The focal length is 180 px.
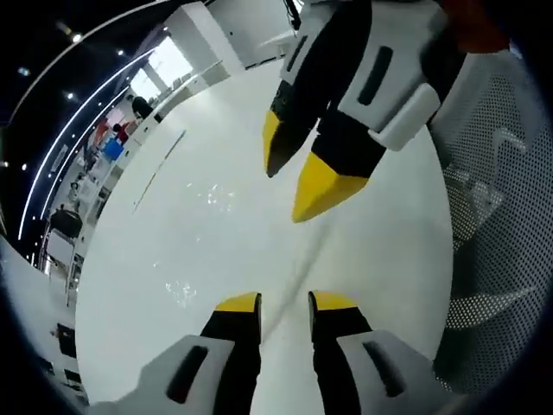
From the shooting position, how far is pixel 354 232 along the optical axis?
0.152 meters

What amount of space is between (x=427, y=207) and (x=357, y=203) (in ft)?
0.238

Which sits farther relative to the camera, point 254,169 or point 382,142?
point 254,169

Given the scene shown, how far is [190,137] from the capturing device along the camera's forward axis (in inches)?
16.54

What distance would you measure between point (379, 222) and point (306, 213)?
84 mm

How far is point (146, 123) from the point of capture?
1.689 m

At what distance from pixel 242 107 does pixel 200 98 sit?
48.5 cm

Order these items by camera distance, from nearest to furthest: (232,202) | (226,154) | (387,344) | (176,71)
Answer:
(387,344) → (232,202) → (226,154) → (176,71)

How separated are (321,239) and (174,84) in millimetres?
5055

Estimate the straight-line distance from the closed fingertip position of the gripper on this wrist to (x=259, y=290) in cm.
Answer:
4.5

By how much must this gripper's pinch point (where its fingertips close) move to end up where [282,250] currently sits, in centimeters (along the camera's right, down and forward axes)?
(0.4, -1.1, 4.5)

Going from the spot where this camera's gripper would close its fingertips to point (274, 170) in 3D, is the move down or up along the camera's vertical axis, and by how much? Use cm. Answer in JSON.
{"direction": "up", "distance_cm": 8.0}

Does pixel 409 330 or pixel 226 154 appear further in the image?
pixel 226 154

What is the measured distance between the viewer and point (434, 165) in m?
0.145

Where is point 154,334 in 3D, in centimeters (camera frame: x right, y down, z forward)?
(-18.2, 18.0, 16.7)

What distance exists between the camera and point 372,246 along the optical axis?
5.46 inches

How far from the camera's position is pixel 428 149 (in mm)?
156

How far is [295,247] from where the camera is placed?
0.545 feet

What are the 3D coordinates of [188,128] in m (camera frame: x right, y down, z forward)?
(-0.286, -0.250, 0.478)

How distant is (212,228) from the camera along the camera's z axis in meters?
0.218

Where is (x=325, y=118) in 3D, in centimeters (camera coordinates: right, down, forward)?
(2.1, -4.3, 7.8)

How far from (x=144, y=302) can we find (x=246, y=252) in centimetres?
21.0

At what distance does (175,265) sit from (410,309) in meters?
0.270

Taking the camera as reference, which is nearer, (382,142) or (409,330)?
(382,142)

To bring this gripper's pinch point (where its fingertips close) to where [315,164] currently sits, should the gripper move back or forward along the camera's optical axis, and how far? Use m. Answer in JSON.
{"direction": "back", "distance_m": 0.036}

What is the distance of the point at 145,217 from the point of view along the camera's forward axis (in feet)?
1.042

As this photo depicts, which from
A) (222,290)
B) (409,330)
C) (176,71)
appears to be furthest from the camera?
(176,71)
